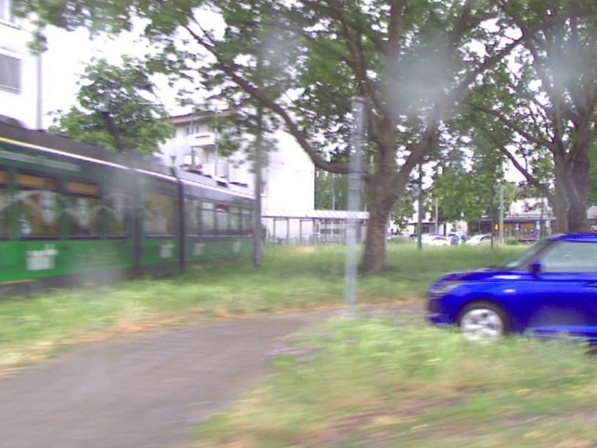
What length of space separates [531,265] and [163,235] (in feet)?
43.4

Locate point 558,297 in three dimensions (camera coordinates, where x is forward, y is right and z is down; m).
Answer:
(8.50, 3.11, 0.85)

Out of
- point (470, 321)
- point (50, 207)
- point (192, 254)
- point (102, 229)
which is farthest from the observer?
point (192, 254)

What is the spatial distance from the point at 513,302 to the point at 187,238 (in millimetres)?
14753

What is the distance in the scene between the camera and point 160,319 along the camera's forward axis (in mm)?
10408

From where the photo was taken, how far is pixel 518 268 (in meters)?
8.73

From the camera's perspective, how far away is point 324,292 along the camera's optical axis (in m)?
12.6

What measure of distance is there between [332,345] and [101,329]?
340 centimetres

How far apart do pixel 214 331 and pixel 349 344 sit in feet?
8.70

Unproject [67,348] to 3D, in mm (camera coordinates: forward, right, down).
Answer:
(7959, -2498, 1296)

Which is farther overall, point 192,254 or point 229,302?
point 192,254

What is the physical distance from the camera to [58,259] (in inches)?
565

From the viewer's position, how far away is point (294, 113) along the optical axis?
22.5 m

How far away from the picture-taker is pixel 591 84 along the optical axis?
24514mm

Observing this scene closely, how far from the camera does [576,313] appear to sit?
8404 mm

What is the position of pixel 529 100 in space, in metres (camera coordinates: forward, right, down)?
(33.89, 10.96, -5.66)

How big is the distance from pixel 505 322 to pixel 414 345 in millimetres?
1958

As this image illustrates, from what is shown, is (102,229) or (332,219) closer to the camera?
(102,229)

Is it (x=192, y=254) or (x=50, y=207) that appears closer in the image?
(x=50, y=207)

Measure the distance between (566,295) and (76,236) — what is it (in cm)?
1013

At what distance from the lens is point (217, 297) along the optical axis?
11.5 m

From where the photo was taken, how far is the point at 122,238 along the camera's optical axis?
17.5 m

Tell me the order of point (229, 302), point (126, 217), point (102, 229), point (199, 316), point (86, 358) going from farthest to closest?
1. point (126, 217)
2. point (102, 229)
3. point (229, 302)
4. point (199, 316)
5. point (86, 358)
